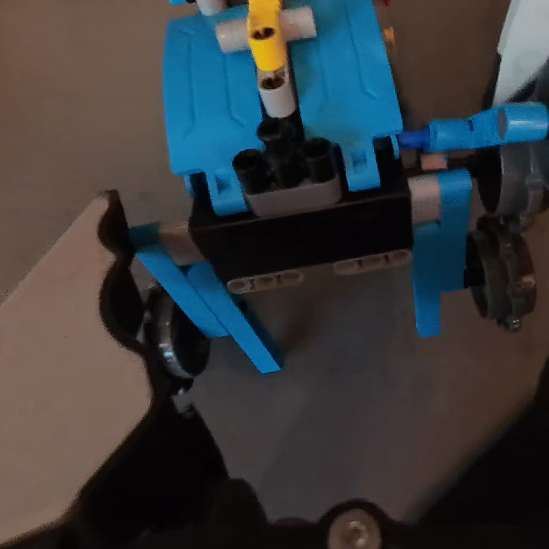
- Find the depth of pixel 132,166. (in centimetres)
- I'd say 21.8 centimetres.
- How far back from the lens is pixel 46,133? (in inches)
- It's roughly 8.6 inches from the lens.
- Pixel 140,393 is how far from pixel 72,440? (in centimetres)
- I'd say 1.0 centimetres.
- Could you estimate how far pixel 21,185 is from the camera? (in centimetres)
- Roughly 21.1 centimetres.
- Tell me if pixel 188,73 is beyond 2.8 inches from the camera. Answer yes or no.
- Yes
